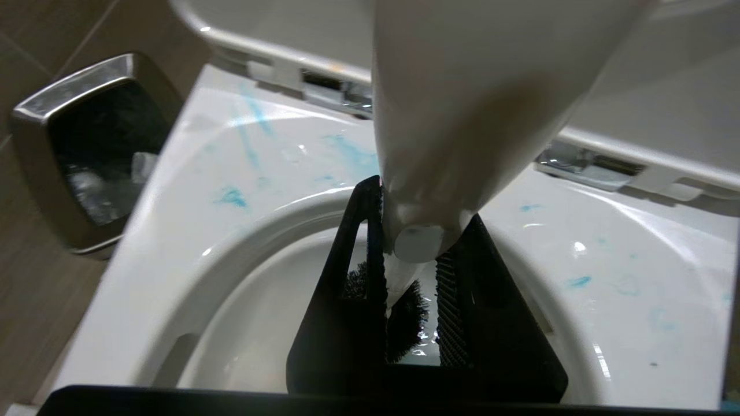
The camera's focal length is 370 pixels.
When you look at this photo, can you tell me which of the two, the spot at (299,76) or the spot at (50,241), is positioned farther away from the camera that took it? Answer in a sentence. Checking the spot at (299,76) against the spot at (50,241), the farther from the camera turns out to be the spot at (50,241).
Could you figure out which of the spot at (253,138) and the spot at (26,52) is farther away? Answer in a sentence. Between the spot at (253,138) and the spot at (26,52), the more distant from the lens is the spot at (26,52).
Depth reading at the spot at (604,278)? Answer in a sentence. The image puts the spot at (604,278) at a depth of 240 millimeters.
